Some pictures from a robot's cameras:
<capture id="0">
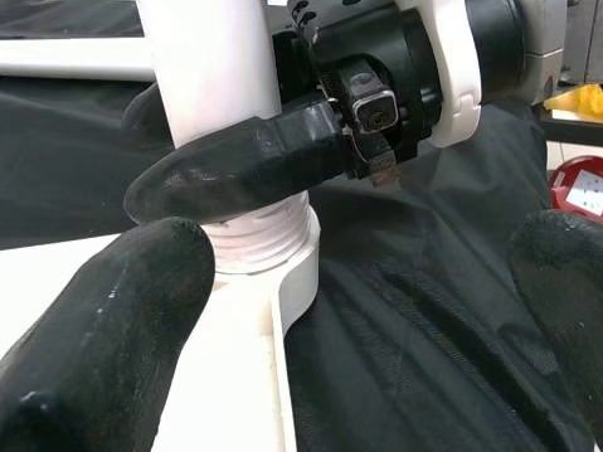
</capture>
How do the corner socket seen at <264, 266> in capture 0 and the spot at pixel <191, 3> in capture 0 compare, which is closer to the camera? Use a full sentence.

Between the spot at pixel <191, 3> in capture 0 and the corner socket seen at <264, 266> in capture 0, the nearer to the camera turns out to be the spot at pixel <191, 3> in capture 0.

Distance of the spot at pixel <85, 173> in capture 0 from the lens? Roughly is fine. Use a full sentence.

Measured from the camera, the spot at pixel <85, 173> in capture 0 is 32 cm away.

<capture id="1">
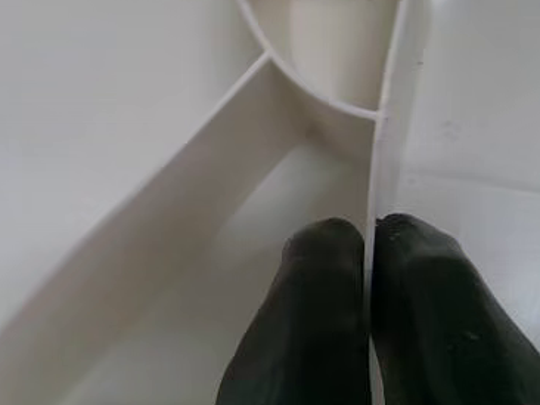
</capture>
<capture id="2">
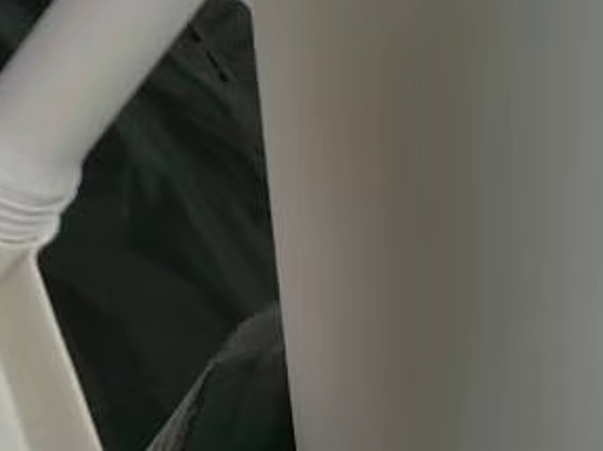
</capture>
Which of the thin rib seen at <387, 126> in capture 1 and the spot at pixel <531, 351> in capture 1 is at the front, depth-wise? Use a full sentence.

Comparing the thin rib seen at <387, 126> in capture 1 with the spot at pixel <531, 351> in capture 1, the nearer to the camera is the spot at pixel <531, 351> in capture 1.

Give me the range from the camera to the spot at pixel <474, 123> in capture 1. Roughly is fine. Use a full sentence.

Seen from the camera, the spot at pixel <474, 123> in capture 1 lies at a depth of 11 cm.

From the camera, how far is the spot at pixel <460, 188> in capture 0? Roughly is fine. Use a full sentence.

The z-distance from the camera to the spot at pixel <460, 188> in capture 0 is 30 cm.

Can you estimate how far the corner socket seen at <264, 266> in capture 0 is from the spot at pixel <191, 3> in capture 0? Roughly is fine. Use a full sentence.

The distance of the spot at pixel <191, 3> in capture 0 from the corner socket seen at <264, 266> in capture 0 is about 10 cm.

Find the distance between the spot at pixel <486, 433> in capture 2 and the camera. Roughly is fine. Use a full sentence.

The range from the camera to the spot at pixel <486, 433> in capture 2 is 5 cm.

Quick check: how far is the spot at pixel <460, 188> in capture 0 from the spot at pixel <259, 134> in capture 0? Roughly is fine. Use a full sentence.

The 3D distance between the spot at pixel <460, 188> in capture 0 and the spot at pixel <259, 134> in capture 0 comes to 19 cm.

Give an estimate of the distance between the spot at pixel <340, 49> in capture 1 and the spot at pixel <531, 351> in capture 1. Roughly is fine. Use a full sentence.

The direct distance between the spot at pixel <340, 49> in capture 1 and the spot at pixel <531, 351> in capture 1 works out to 8 cm.

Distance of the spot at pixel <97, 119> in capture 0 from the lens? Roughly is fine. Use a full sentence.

The distance between the lens and the spot at pixel <97, 119> in capture 0 is 37 cm.

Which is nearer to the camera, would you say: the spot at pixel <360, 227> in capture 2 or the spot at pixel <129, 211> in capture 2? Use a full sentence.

The spot at pixel <360, 227> in capture 2 and the spot at pixel <129, 211> in capture 2 differ in depth, and the closer of them is the spot at pixel <360, 227> in capture 2.

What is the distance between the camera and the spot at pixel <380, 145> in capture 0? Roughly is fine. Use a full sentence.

The z-distance from the camera to the spot at pixel <380, 145> in capture 0 is 15 cm.

